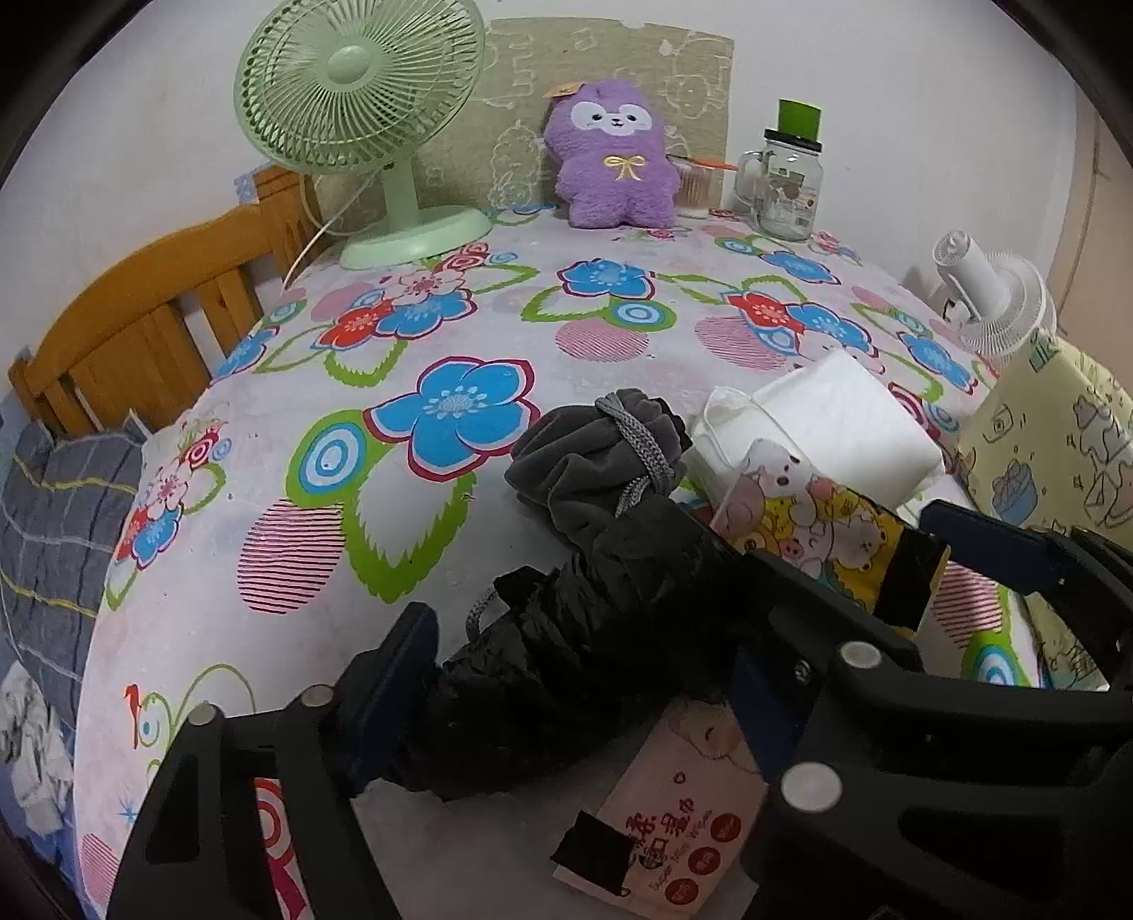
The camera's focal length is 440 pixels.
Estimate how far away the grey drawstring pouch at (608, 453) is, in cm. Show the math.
True span ~ 5.6 cm
Edges: (533, 505), (671, 410)
Span in pixels = sqrt((671 - 533)**2 + (505 - 410)**2) = 168 px
Distance from the camera = focal length * true span / span in pixels = 440 * 5.6 / 168 = 14.7 cm
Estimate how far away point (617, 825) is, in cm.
8.7
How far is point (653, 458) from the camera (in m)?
0.138
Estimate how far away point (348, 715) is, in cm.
6.4
